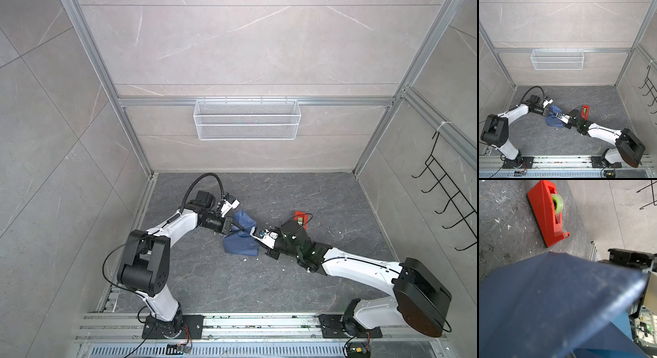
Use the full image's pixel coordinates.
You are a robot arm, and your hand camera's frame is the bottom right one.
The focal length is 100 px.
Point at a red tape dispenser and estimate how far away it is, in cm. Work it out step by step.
Location: (546, 215)
Edge pixels: (535, 217), (563, 206)
Apparent span = √((563 − 535)² + (217 − 206)²) = 30 px
True span ≈ 8.2 cm
Depth = focal length × true span ÷ apparent span = 100 × 8.2 ÷ 30 = 27.3 cm
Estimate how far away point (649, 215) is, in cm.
54.2
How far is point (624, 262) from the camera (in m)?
0.14
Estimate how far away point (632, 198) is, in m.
0.53
